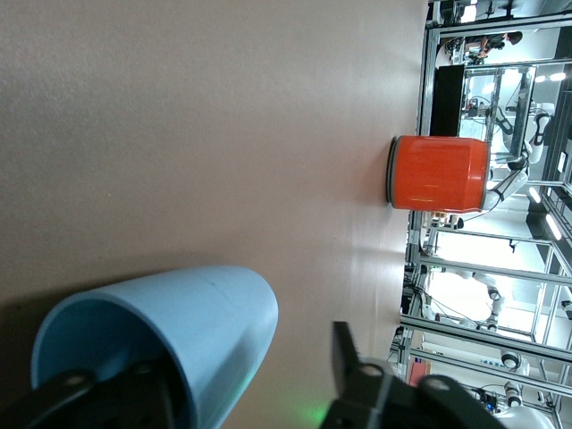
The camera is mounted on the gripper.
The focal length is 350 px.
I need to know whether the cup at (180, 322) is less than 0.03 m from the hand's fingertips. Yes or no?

No.

